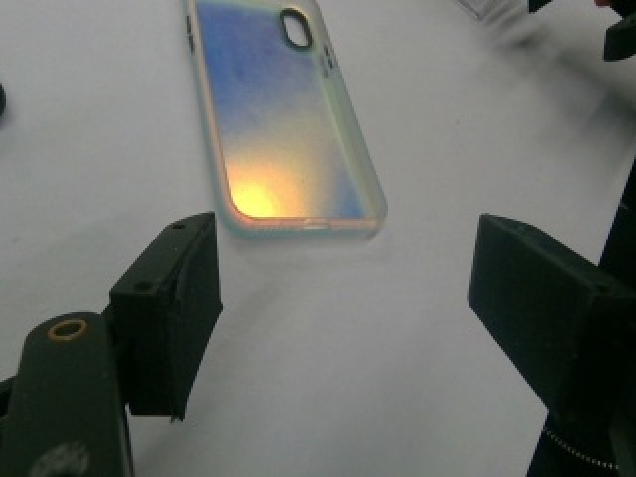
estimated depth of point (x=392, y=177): 21.7 cm.
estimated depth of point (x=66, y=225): 14.2 cm.
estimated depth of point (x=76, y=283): 13.5 cm.
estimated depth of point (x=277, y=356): 15.2 cm.
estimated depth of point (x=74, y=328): 7.0 cm.
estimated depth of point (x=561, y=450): 19.1 cm.
